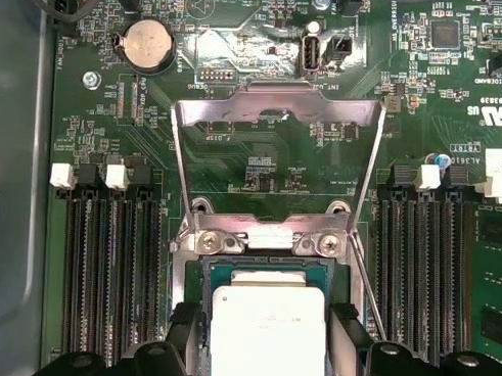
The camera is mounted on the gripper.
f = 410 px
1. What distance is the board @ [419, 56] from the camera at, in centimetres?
Depth: 16.7 centimetres.
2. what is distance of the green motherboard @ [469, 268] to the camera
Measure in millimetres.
154 millimetres, roughly.
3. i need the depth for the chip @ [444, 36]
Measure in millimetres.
Estimated at 167 millimetres.
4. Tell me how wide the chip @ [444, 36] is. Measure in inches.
Close to 0.5 inches.
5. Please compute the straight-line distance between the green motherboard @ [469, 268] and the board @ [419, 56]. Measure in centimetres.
Estimated: 8.6 centimetres.
